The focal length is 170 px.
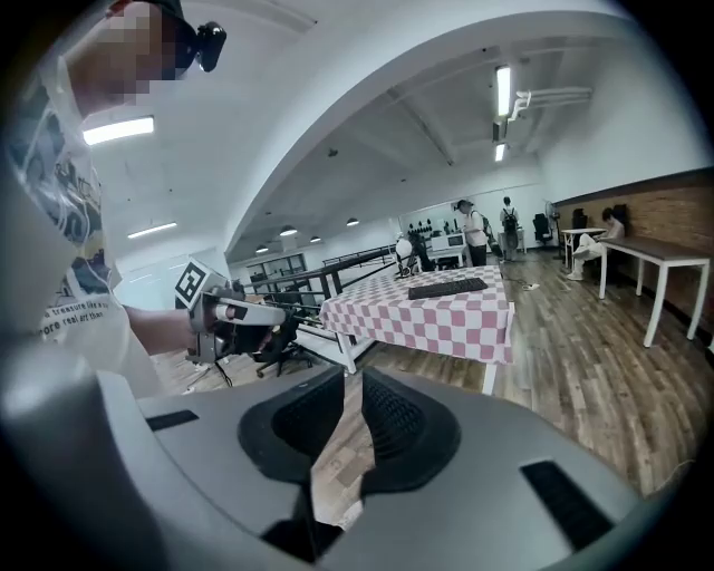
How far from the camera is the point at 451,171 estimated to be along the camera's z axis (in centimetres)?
496.4

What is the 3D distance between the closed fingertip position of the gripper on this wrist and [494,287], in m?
1.00

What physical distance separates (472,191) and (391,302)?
6307 mm

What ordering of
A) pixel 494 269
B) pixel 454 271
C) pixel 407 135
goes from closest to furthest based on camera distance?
pixel 494 269 → pixel 454 271 → pixel 407 135

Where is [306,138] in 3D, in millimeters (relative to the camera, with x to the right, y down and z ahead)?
(-416, -1225, 1148)

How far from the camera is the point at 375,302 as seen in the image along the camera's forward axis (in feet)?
3.42

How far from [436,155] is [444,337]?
5860mm

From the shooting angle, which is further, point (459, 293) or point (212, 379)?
point (212, 379)

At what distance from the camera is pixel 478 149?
3665mm

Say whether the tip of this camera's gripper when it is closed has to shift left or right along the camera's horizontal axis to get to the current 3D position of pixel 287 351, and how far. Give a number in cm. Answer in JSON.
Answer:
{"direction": "left", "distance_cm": 82.4}

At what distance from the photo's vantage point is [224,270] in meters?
4.57

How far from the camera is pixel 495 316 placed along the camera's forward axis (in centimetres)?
58.5

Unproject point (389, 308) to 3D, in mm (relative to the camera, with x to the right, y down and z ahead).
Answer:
(201, 151, 953)

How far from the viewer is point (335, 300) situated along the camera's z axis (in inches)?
53.30

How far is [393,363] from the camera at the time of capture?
151.3 cm

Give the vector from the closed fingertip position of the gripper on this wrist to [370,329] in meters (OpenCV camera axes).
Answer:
(0.116, 0.272, 1.019)

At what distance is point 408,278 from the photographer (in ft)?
4.73

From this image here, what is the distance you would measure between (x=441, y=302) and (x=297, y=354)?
6.145ft

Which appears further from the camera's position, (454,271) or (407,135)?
(407,135)

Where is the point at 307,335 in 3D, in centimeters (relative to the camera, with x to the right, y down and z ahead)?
(-67.7, 75.1, 228.0)

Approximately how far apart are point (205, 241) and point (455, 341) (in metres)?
6.12

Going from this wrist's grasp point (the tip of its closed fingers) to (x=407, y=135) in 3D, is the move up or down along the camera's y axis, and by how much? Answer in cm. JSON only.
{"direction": "up", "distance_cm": 357.9}

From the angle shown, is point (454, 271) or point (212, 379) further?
point (212, 379)

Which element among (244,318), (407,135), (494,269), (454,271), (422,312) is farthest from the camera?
(407,135)

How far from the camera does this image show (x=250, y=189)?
79.90 inches

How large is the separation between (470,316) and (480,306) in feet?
0.21

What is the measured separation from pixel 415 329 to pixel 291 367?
5.272 feet
